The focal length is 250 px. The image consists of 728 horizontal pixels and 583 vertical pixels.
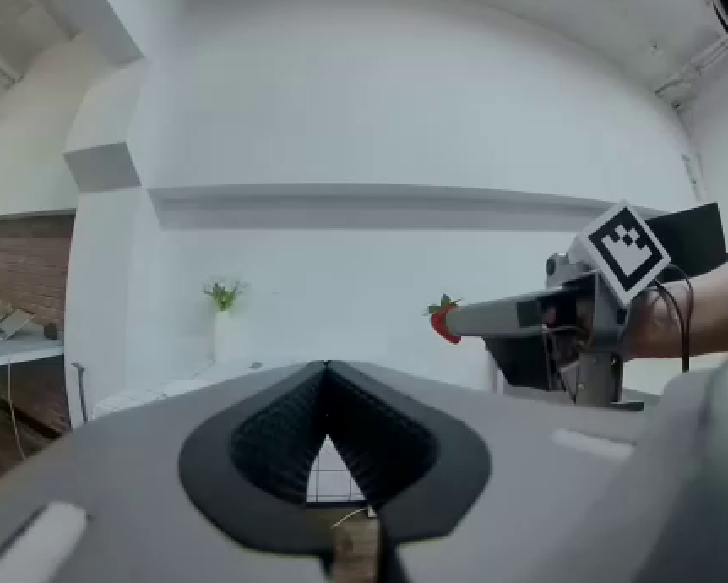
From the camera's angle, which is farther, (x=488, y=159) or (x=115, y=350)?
(x=488, y=159)

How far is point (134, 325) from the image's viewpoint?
79.2 cm

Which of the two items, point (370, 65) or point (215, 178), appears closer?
point (215, 178)

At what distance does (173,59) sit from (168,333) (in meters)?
1.452

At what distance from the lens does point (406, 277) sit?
1.146 metres

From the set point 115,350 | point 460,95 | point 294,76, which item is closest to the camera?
point 115,350

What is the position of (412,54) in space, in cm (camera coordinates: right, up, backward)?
(30.6, 122.8, -99.6)

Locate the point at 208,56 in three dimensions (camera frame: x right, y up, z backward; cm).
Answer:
(-78.8, 119.7, -81.4)

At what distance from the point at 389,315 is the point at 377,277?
170 millimetres

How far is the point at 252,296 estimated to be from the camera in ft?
3.382

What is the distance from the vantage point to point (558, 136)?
1.144 metres

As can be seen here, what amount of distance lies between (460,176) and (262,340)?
1111mm

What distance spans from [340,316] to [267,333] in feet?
1.041

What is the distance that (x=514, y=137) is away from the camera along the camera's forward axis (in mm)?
1083

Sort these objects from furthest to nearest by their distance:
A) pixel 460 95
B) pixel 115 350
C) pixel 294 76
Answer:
pixel 460 95 > pixel 294 76 > pixel 115 350

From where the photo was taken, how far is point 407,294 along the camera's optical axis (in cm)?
114.6

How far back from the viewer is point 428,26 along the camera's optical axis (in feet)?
3.348

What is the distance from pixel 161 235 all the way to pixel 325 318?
0.862 meters

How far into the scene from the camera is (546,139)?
1.125m

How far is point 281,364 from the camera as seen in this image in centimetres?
104.8

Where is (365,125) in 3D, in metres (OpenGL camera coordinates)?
(0.023, 0.708, -0.951)

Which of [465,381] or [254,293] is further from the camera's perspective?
[465,381]

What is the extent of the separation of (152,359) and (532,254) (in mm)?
1934
